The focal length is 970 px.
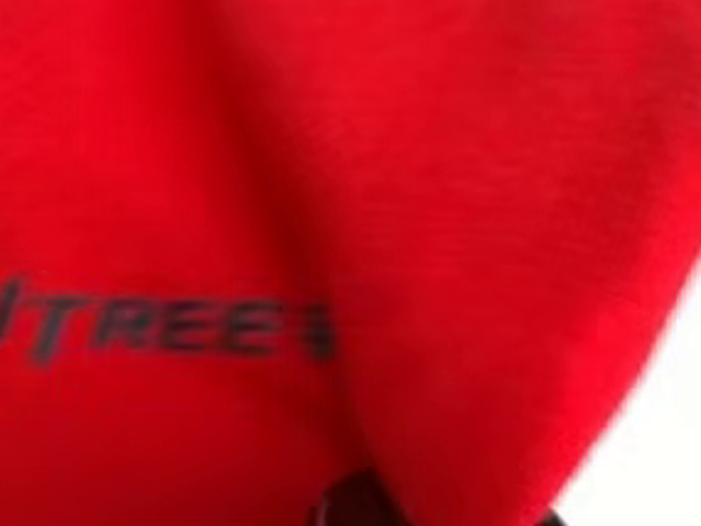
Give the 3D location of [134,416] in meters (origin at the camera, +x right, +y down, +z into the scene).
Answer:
(-0.022, 0.016, 0.098)

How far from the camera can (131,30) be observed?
11.4cm

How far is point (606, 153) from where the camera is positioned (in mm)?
85

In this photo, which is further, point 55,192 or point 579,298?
point 55,192

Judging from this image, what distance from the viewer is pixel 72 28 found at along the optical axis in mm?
115

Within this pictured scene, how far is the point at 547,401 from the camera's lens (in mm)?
73

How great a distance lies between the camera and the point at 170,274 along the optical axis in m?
0.103

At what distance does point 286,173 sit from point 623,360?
0.038 meters

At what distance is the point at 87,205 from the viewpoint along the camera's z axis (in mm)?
107

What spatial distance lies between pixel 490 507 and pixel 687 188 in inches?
1.38

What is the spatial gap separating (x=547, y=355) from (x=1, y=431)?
5.8 cm

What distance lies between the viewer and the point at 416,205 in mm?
87

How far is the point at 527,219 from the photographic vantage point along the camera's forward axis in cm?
8.3

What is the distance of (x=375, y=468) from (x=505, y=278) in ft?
0.062

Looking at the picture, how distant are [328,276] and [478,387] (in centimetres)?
2.2

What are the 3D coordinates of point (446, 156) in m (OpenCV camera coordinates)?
(0.009, -0.009, 0.089)

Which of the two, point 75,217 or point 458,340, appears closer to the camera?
point 458,340

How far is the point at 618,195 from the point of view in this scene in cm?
8.4

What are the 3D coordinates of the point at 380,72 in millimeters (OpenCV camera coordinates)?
(3, -18, 95)
